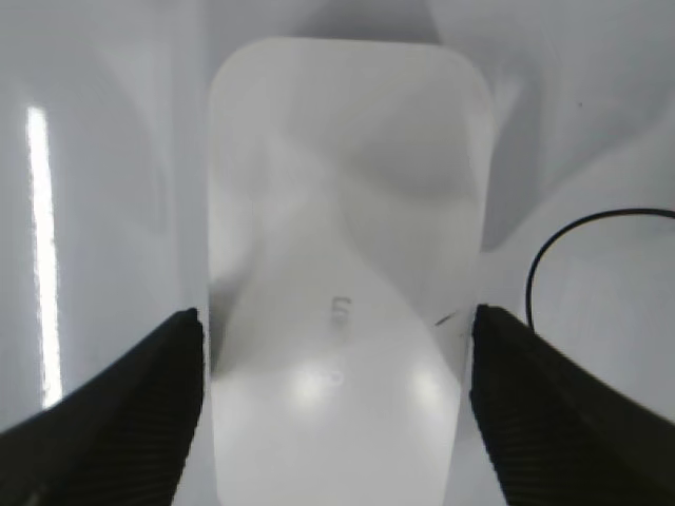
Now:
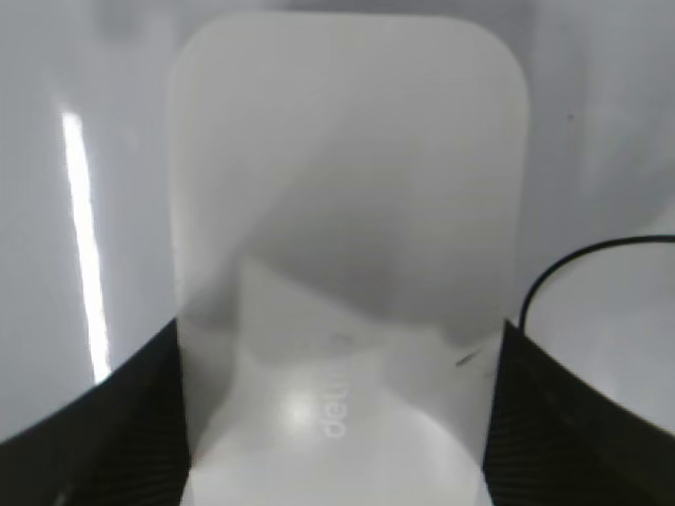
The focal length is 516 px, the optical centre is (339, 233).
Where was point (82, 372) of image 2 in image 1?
[141, 311]
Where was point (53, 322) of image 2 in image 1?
[121, 261]
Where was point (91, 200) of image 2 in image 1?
[174, 152]
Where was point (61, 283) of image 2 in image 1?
[135, 225]
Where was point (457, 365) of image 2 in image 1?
moved
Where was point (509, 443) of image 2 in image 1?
on the gripper
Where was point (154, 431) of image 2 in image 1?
on the gripper
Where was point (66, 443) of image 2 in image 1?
on the gripper
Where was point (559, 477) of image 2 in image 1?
on the gripper
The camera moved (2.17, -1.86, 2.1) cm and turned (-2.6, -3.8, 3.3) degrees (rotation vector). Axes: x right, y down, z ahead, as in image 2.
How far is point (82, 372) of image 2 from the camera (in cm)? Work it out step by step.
Match in image 1: (141, 311)
Lens distortion: small
With the camera's turn undone = (141, 311) rotated by (2.6, 3.8, -3.3) degrees = (184, 296)
Parallax in x = 184 - 82 = 102 px
Pixels from centre = 184 - 339 = -155 px
Depth = (focal length · move right - pixels from centre · move ahead) / parallax = (516 · 2.17 - (-155) · 2.1) / 102 = (1119.72 - (-325.5)) / 102 = 1445.22 / 102 = 14.2 cm
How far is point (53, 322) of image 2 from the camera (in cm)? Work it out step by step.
Match in image 1: (121, 261)
Lens distortion: small
With the camera's turn undone = (121, 261) rotated by (2.6, 3.8, -3.3) degrees = (162, 248)
Parallax in x = 162 - 53 = 109 px
Pixels from centre = 162 - 339 = -177 px
Depth = (focal length · move right - pixels from centre · move ahead) / parallax = (516 · 2.17 - (-177) · 2.1) / 109 = (1119.72 - (-371.7)) / 109 = 1491.42 / 109 = 13.7 cm
